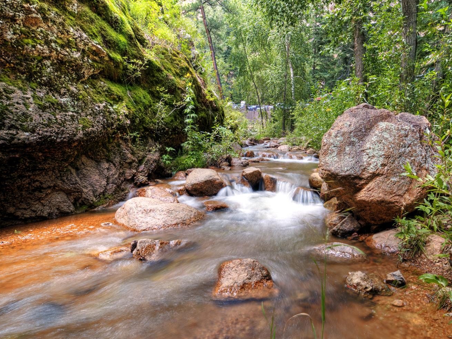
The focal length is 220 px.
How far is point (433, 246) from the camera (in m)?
2.793
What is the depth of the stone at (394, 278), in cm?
238.7
